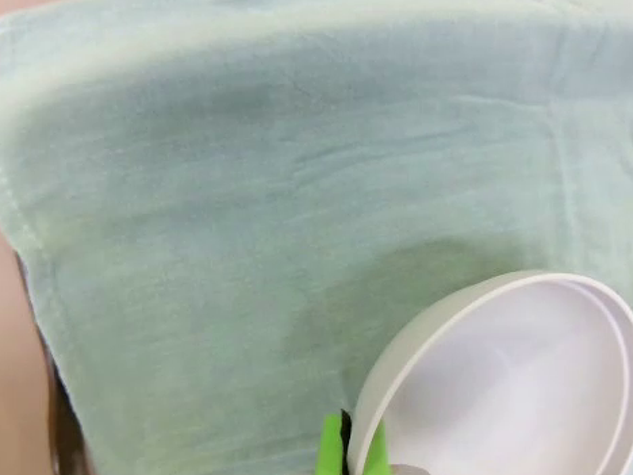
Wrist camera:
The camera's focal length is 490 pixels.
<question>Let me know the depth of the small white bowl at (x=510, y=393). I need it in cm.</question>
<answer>16.8</answer>
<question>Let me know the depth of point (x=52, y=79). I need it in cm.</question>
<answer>13.5</answer>
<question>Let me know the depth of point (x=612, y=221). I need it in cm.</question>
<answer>21.3</answer>
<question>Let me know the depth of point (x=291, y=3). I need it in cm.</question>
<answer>15.9</answer>
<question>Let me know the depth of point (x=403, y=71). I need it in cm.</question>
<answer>16.9</answer>
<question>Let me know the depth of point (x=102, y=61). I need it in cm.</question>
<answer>14.0</answer>
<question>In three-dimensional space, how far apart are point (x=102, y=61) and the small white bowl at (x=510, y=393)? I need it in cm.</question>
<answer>18.3</answer>
